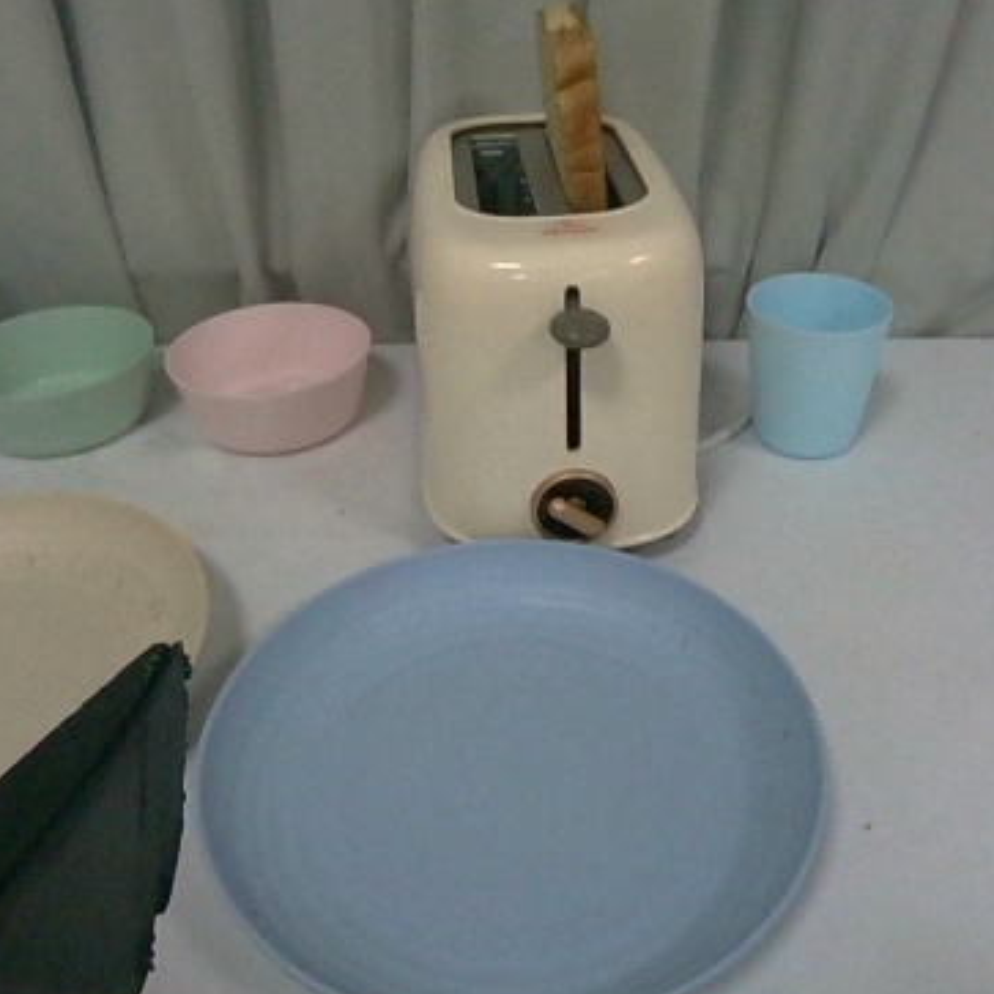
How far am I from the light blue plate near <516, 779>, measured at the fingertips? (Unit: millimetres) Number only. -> 329
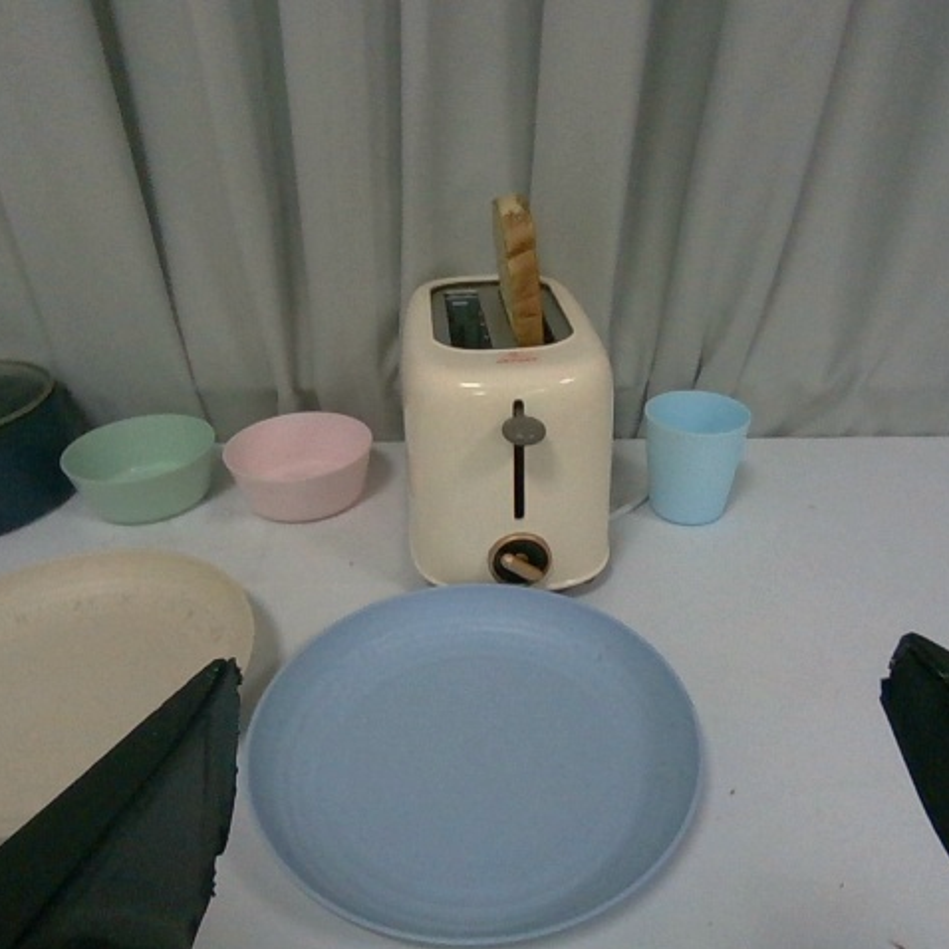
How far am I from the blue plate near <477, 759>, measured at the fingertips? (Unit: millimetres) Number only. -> 328
